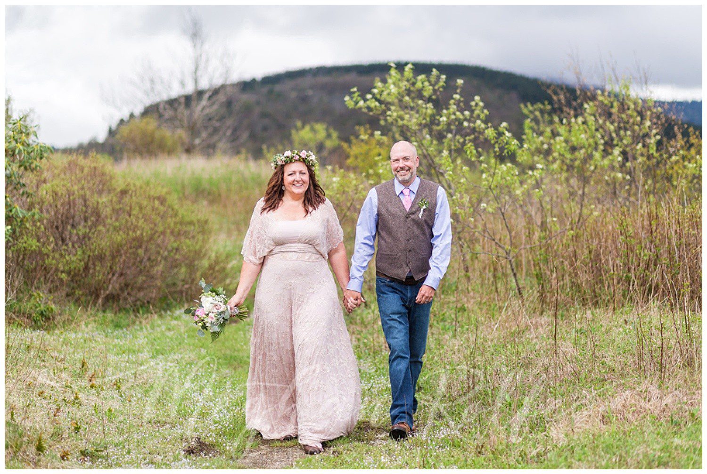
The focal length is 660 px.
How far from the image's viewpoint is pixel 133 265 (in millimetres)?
10203

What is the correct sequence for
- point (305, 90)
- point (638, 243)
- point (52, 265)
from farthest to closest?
point (305, 90) > point (52, 265) > point (638, 243)

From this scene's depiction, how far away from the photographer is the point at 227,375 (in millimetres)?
7324

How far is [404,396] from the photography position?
16.8 feet

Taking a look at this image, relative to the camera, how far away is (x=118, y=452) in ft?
15.7

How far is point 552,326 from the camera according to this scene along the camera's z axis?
6.81 m

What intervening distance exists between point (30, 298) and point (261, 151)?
45.9 metres

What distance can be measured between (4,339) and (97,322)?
2.85 meters

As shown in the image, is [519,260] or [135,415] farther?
[519,260]

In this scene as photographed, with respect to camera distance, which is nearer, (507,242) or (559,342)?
(559,342)

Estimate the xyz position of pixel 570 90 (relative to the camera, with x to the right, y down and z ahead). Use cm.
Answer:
(447, -303, 1370)

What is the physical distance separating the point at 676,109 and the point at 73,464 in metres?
10.3

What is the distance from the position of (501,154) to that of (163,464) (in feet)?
19.7

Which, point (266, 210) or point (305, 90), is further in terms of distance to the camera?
point (305, 90)

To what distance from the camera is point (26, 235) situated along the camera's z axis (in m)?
9.17

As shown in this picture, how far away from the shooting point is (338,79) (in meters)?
66.1

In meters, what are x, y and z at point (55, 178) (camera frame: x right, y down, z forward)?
(-4.48, -0.88, 10.00)

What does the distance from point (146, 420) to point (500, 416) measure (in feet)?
9.52

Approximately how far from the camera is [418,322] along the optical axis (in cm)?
527

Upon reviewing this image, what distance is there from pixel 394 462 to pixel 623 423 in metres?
1.61

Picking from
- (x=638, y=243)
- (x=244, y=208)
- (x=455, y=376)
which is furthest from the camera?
(x=244, y=208)

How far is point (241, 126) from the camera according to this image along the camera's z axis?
5834 cm

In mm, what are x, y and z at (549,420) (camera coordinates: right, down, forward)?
(1456, 1362, 4934)
